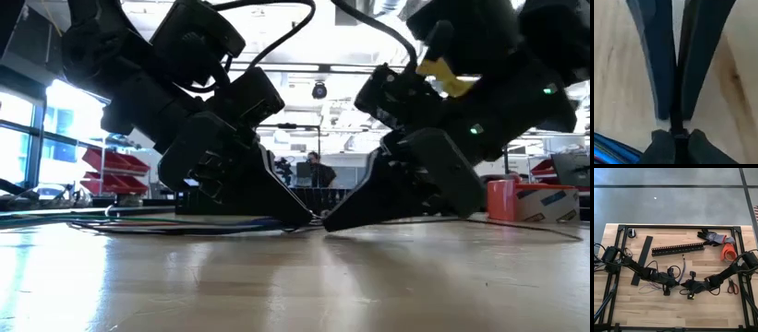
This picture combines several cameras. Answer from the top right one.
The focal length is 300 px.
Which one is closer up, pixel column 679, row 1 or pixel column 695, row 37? pixel column 695, row 37
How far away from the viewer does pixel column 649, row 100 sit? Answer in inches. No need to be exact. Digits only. 5
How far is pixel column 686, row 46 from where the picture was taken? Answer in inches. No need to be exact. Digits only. 4
